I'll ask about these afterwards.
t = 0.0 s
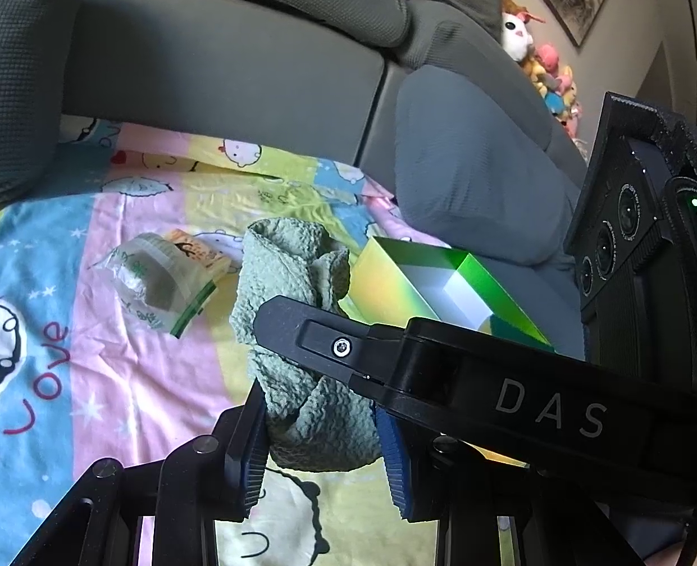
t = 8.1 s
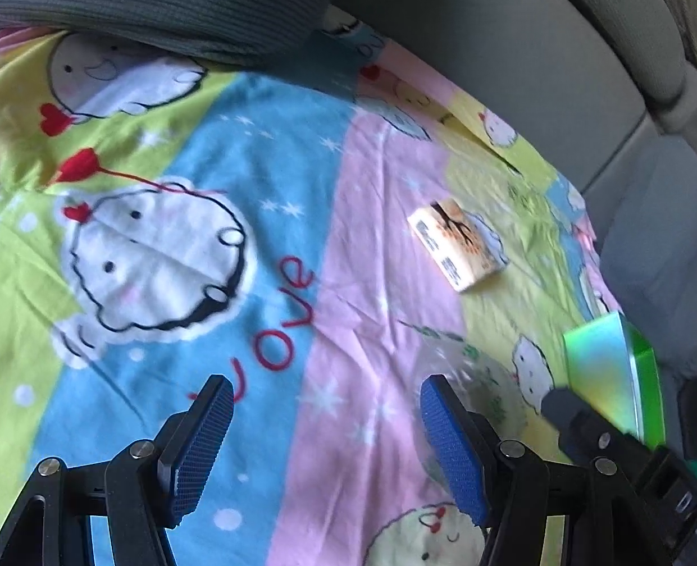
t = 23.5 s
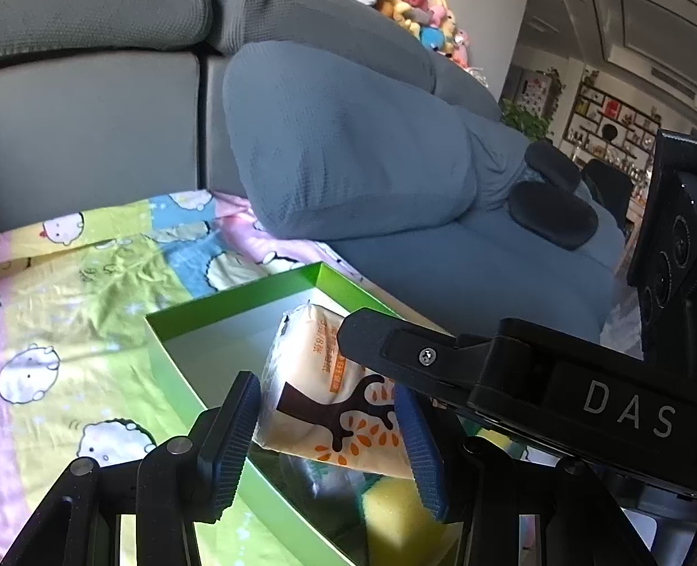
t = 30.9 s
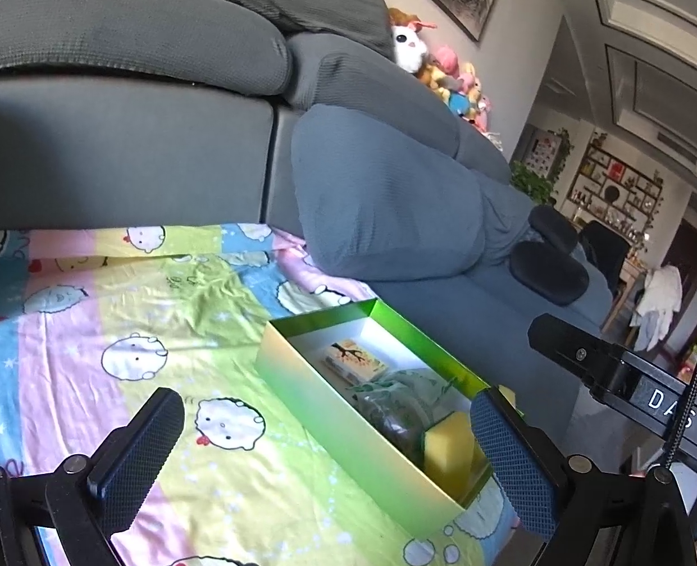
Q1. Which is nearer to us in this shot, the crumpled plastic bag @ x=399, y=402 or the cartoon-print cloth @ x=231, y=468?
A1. cartoon-print cloth

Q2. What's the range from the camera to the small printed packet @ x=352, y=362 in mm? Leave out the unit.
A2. 411

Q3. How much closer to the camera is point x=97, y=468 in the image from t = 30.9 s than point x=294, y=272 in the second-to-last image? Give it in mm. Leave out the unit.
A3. 276

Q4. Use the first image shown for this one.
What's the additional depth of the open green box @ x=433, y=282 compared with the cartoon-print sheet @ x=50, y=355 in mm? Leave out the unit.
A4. 295

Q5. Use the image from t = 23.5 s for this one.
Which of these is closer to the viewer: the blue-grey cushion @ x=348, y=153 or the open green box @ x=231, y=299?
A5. open green box

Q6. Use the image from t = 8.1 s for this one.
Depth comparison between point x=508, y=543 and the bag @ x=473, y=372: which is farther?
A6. bag @ x=473, y=372

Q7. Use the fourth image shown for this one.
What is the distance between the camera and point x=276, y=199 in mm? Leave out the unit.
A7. 709

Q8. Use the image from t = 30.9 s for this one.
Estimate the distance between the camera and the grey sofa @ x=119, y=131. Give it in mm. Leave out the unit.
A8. 432

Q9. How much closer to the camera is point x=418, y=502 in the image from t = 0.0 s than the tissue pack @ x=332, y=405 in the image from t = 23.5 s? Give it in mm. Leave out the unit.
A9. 44

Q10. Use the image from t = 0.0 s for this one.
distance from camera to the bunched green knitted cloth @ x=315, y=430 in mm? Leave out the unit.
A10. 97

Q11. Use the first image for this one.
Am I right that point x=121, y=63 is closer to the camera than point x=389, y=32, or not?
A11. yes

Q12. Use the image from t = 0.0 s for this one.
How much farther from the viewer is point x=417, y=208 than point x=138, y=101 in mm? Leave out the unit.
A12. 202

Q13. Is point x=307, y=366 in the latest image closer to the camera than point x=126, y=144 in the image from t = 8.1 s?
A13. no

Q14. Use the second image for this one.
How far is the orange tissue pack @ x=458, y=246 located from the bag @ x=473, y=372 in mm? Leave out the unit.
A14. 93

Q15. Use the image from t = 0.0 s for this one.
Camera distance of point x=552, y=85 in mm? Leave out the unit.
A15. 984

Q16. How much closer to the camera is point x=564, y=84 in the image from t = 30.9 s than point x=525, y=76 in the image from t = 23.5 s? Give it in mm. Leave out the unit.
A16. 445

